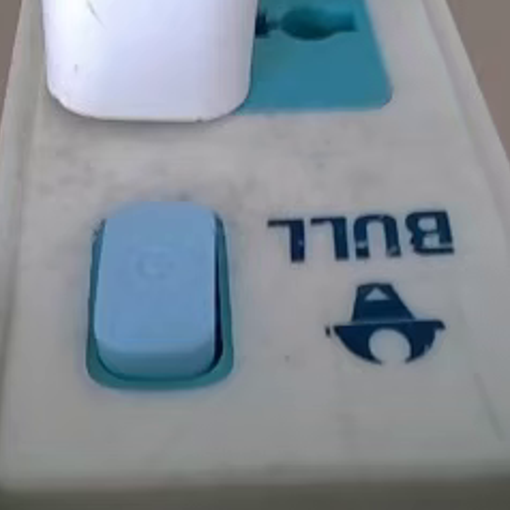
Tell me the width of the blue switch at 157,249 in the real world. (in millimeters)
11
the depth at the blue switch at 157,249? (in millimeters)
80
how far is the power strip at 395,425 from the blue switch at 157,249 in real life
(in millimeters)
26
